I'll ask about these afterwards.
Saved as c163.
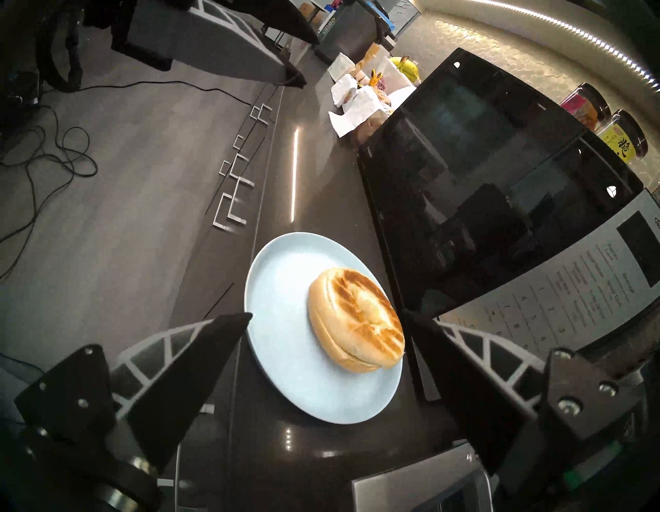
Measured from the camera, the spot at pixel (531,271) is two hundred fourteen millimetres away.
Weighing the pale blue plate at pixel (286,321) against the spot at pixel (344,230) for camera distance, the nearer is the pale blue plate at pixel (286,321).
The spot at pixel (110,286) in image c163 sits eight hundred thirty-six millimetres from the camera.
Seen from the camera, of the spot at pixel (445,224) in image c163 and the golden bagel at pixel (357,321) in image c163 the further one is the spot at pixel (445,224) in image c163.
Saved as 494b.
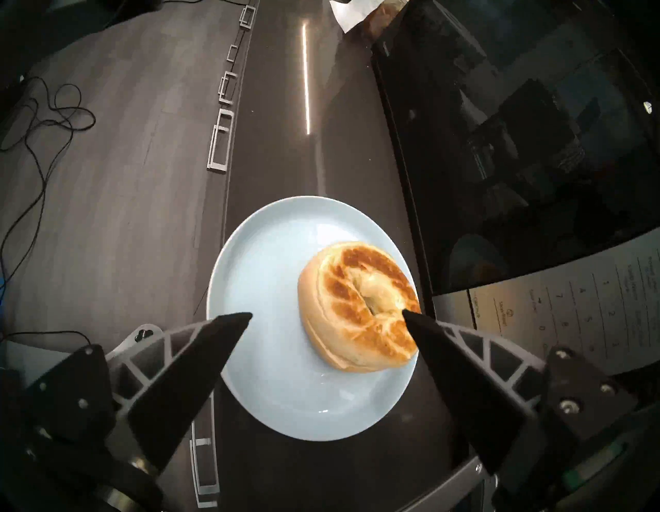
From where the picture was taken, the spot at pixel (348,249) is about one hundred eighty-nine millimetres away.
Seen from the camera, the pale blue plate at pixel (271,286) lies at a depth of one hundred eighty-seven millimetres.
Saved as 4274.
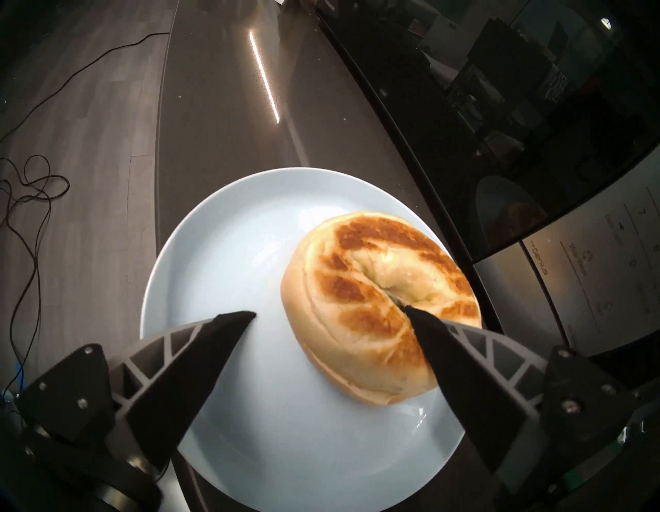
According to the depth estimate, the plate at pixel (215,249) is one hundred thirty-one millimetres from the camera.
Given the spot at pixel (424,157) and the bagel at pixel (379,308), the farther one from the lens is the spot at pixel (424,157).
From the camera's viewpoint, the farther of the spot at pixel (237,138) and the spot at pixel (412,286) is the spot at pixel (237,138).
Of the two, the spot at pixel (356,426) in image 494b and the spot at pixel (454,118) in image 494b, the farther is the spot at pixel (454,118) in image 494b.
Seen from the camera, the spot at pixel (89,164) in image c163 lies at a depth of one thousand one millimetres.
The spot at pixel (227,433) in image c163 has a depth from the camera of one hundred forty-four millimetres.
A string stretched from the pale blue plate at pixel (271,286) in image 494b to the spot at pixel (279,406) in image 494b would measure eighty-two millimetres.
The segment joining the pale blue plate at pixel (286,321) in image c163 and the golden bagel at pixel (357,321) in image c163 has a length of sixty-one millimetres.
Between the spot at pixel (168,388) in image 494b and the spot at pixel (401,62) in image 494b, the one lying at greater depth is the spot at pixel (401,62) in image 494b.
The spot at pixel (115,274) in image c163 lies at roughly eight hundred sixty-nine millimetres from the camera.
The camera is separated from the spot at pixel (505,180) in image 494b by two hundred millimetres.
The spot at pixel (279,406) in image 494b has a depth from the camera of one hundred fifty-six millimetres.
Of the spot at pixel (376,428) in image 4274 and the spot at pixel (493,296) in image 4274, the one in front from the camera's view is the spot at pixel (376,428) in image 4274.
